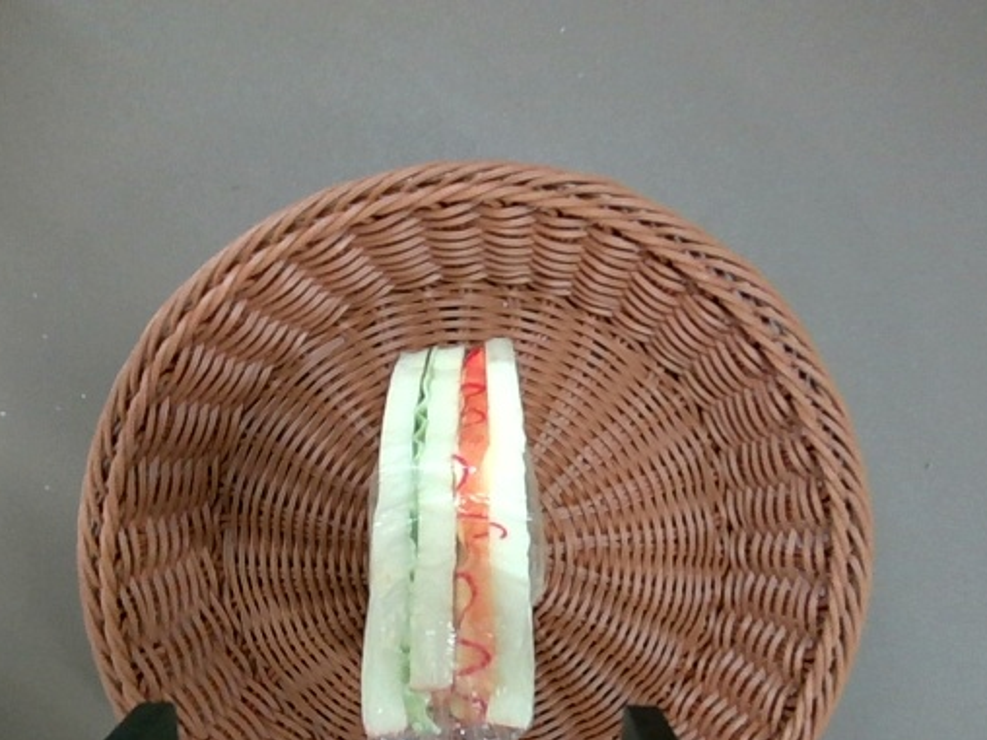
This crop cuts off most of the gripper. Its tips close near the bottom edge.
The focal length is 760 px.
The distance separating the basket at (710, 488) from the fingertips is 196 mm.
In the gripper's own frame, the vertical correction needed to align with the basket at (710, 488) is 22 mm up.
